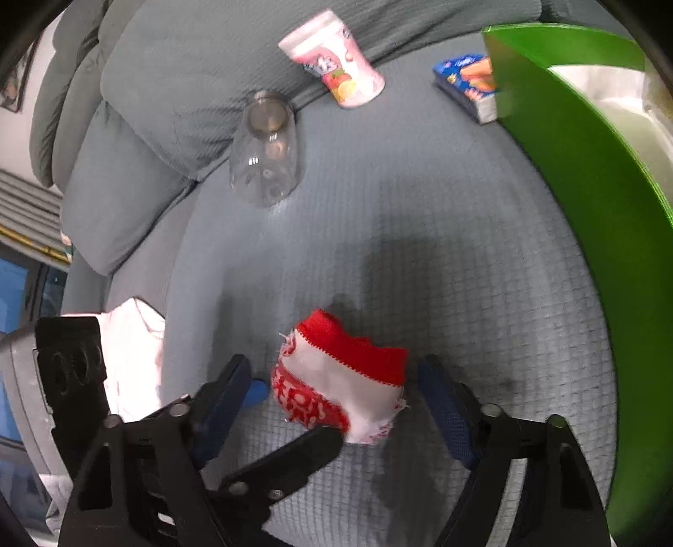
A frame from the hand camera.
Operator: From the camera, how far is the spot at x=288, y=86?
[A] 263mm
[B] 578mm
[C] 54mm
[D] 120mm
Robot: A
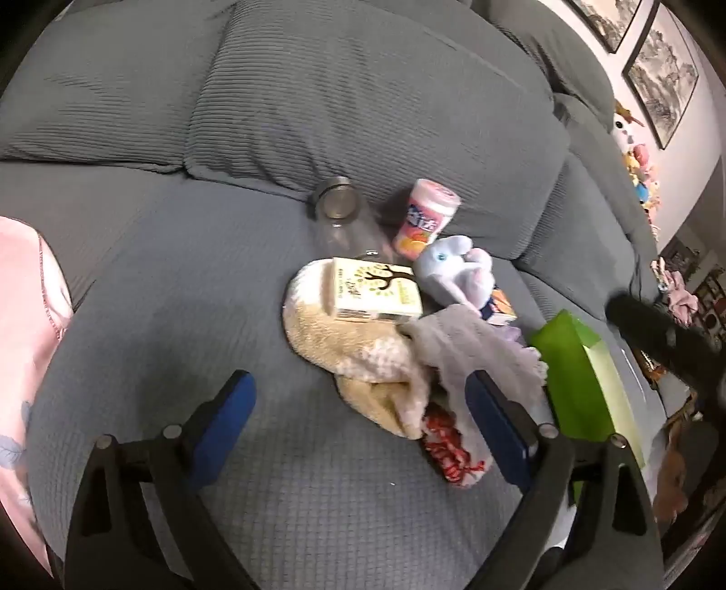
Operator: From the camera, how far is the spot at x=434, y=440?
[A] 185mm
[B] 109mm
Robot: A
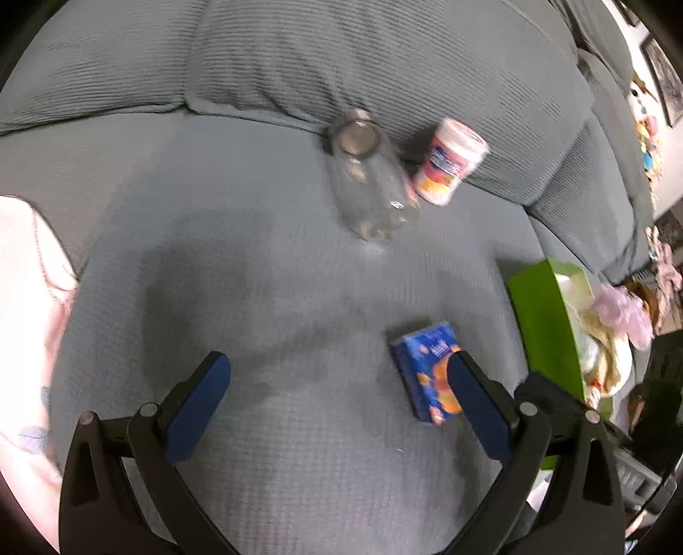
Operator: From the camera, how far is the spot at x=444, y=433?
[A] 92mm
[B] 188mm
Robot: B
